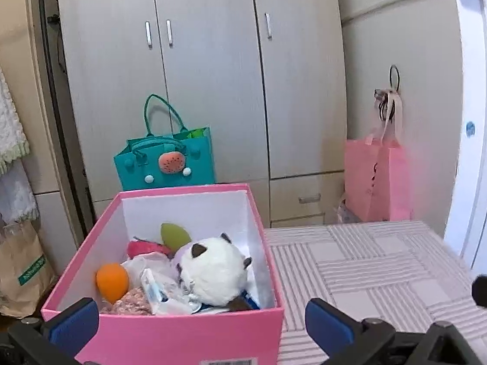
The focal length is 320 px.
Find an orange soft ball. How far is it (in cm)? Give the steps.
Position in the image: (111, 277)
Endpoints: (101, 266), (123, 295)
Span in pixels = sqrt((123 - 101)^2 + (295 - 266)^2) = 36 px
Physical span ≈ 4.4 cm
Distance = focal length * physical span / span in pixels = 320 * 4.4 / 36 = 39.1 cm
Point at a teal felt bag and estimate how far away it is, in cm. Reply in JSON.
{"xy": [171, 160], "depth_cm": 96.5}
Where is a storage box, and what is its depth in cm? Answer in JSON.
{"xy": [231, 350], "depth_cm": 25.4}
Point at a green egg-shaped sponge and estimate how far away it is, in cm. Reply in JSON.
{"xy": [173, 236], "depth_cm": 50.1}
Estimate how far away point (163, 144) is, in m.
0.967
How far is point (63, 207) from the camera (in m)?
1.358
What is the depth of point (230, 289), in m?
0.359
